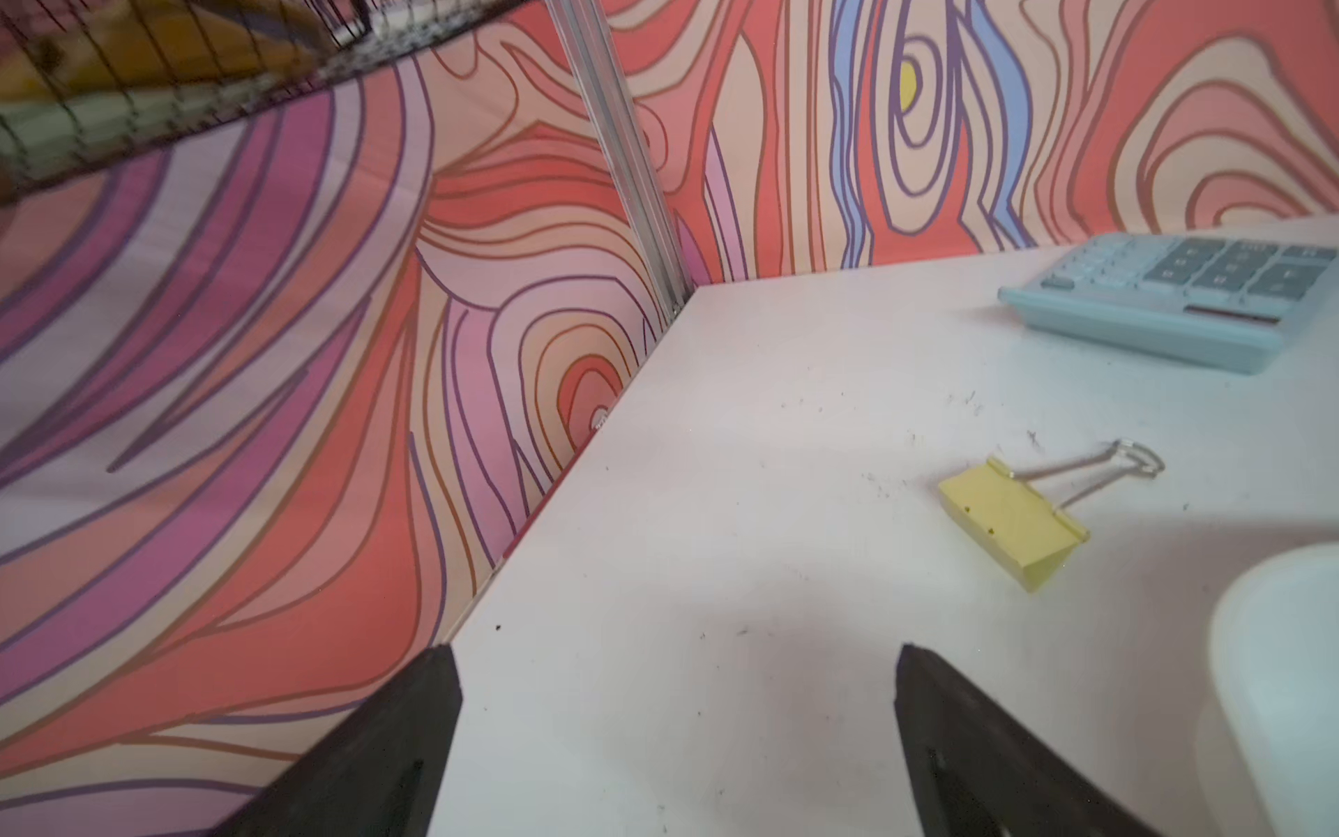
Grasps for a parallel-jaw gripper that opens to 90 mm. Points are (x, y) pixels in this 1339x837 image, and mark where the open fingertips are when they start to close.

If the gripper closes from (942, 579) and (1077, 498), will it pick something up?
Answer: Yes

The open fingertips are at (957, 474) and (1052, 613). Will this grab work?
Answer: Yes

